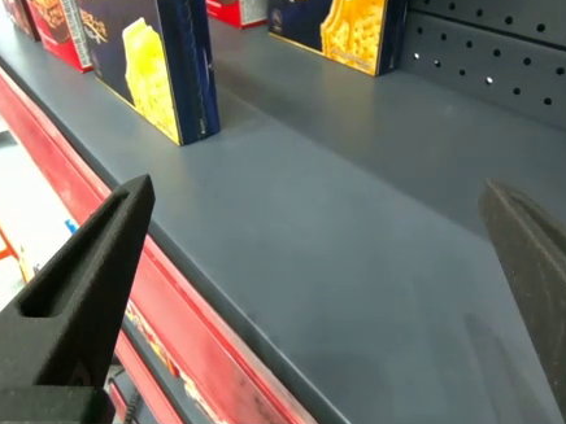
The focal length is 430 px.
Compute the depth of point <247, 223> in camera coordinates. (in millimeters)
265 millimeters
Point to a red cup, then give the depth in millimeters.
There isn't a red cup in this view.
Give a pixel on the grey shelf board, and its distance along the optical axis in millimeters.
<330, 269>, 237 millimeters
